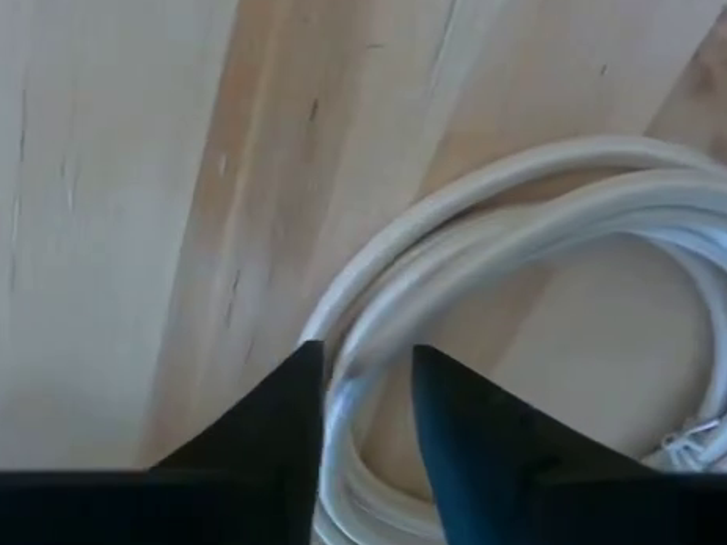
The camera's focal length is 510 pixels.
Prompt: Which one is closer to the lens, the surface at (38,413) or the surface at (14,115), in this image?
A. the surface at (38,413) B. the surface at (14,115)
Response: B

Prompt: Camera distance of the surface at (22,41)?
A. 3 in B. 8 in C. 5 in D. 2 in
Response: A

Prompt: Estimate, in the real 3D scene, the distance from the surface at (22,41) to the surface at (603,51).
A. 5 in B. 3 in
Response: A

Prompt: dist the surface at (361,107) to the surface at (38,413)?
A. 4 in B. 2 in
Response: A

